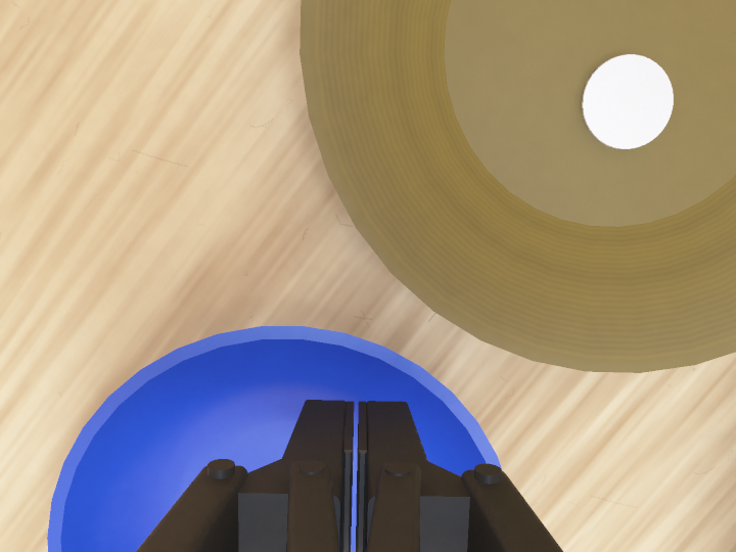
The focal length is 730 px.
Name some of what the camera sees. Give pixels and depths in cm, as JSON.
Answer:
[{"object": "bowl", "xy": [236, 421], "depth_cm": 18.9}, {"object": "plate", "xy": [523, 173], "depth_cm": 18.2}, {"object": "coin", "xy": [627, 101], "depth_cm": 17.8}]

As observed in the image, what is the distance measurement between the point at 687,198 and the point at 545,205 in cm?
3.6

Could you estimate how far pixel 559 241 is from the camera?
18.2cm

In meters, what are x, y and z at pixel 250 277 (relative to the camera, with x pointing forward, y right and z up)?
(0.187, -0.030, 0.000)

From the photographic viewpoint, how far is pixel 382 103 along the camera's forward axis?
0.554 feet

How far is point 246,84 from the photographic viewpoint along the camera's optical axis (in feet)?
0.59

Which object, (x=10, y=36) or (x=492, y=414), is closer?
(x=10, y=36)

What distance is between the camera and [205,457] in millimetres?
190

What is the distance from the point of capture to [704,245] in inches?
7.18

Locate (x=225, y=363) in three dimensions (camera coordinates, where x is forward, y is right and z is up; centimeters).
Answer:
(17.3, -3.4, -2.1)

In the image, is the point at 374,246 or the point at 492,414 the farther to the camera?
the point at 492,414

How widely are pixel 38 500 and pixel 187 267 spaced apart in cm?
7.5

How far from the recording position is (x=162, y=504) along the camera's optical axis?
189mm

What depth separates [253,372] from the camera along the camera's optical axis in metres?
0.18

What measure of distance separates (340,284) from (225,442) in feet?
0.17

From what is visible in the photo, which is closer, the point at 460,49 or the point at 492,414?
the point at 460,49

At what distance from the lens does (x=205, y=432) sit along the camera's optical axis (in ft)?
0.62

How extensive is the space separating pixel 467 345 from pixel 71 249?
4.12 inches
